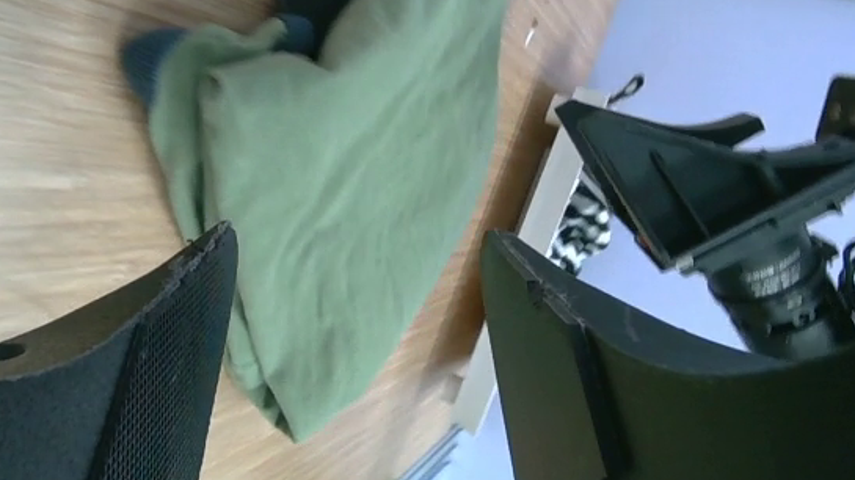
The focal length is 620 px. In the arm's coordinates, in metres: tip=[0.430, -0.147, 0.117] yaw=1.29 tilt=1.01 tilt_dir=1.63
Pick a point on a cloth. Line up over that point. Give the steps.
Cloth: pixel (341, 162)
Where the gripper would land: (88, 112)
Gap right in the image ≈ 0.085 m
Gap up in the image ≈ -0.054 m
Image right, in the arm's axes = (cos(yaw), sin(yaw)) = (cos(1.29), sin(1.29)) = (0.277, 0.961)
Image up, in the arm's axes = (-sin(yaw), cos(yaw)) = (-0.961, 0.277)
Move = gap right · image right + gap up · image up = 0.085 · (0.277, 0.961) + (-0.054) · (-0.961, 0.277) = (0.075, 0.067) m
New position = tip + move = (0.430, -0.147) + (0.075, 0.067) = (0.505, -0.080) m
Length of the move = √(0.075² + 0.067²) = 0.101 m
Already lined up (within 0.02 m)? 0.101 ≥ 0.02, so no
